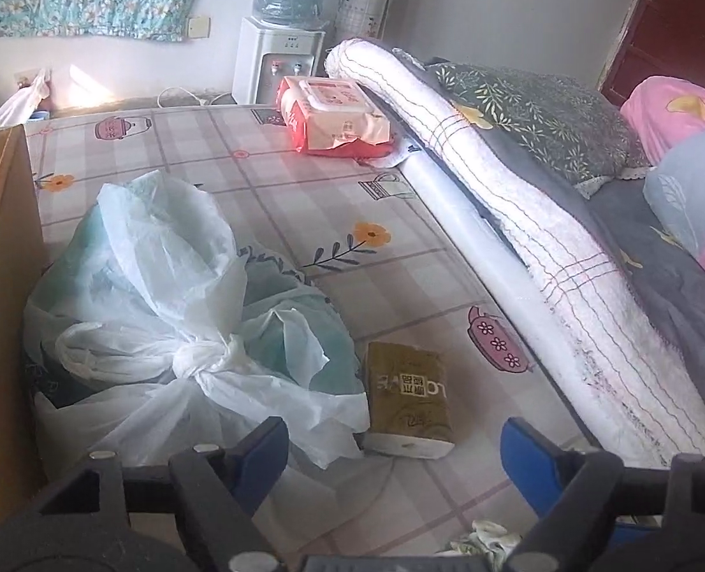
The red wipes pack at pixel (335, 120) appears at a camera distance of 53.1 centimeters.
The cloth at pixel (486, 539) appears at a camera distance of 22.8 centimeters.
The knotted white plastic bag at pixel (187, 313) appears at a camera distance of 20.4 centimeters.
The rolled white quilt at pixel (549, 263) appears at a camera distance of 40.3 centimeters.
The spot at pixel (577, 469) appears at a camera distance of 8.9 centimeters.
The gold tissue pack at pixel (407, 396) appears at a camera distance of 28.7 centimeters.
